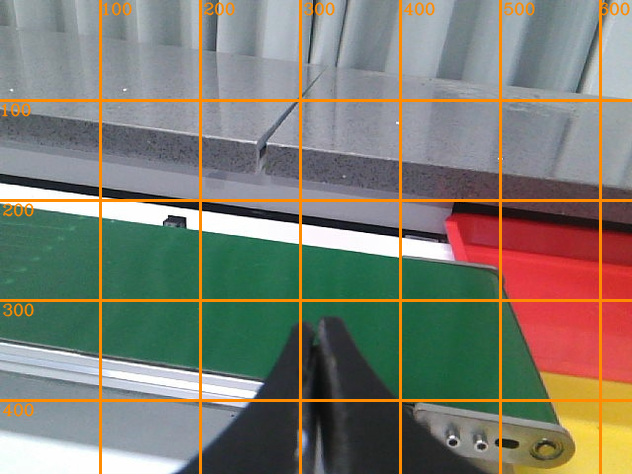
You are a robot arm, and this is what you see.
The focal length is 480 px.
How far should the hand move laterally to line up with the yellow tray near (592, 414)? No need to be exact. 7 inches to the right
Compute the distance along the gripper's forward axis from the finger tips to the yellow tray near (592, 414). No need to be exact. 7 inches
